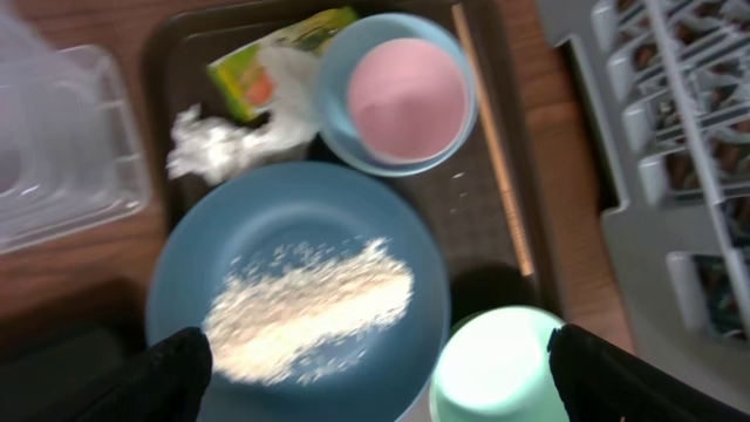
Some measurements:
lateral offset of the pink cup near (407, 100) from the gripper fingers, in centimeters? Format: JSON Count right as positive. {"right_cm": 1.9}
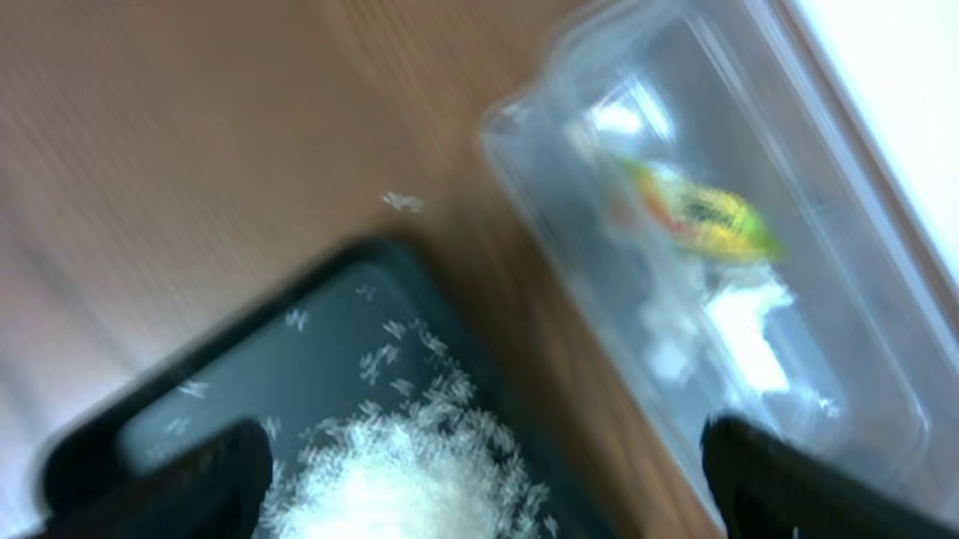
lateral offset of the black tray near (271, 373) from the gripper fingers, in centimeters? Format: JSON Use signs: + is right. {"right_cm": -11.3}
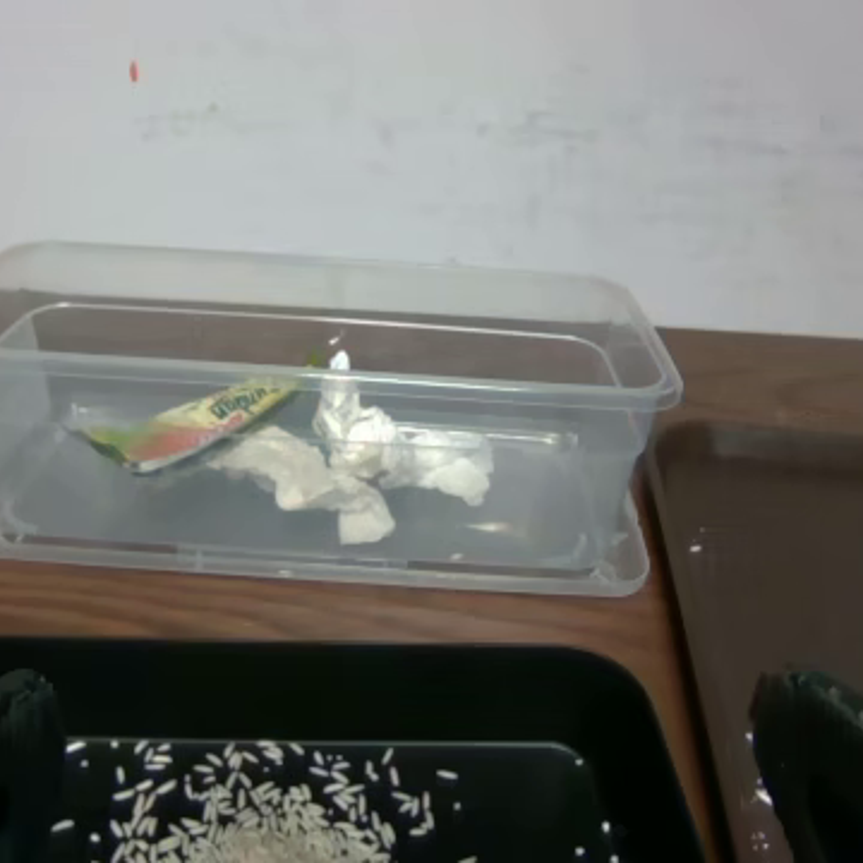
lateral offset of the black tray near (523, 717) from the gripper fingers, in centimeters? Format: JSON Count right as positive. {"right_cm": 4.3}
